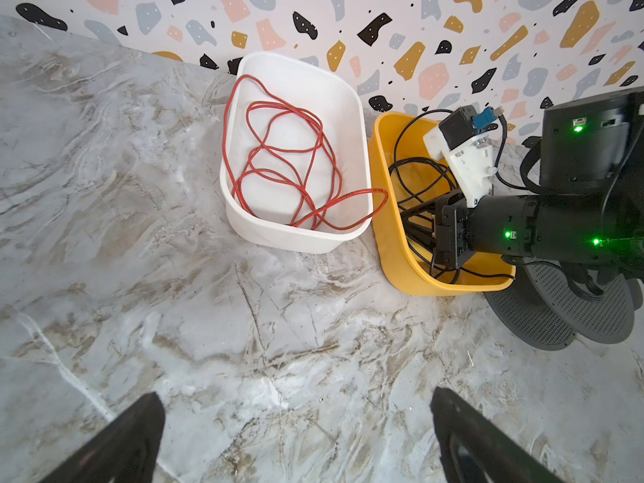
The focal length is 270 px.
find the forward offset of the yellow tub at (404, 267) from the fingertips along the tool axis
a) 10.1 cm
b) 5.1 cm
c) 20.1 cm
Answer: c)
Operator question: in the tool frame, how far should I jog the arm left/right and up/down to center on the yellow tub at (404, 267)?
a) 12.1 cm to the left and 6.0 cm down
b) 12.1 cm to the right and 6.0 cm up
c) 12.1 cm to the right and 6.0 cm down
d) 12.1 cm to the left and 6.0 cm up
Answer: c)
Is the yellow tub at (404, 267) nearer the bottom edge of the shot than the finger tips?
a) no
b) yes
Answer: a)
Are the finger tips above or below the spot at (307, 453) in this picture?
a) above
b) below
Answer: a)
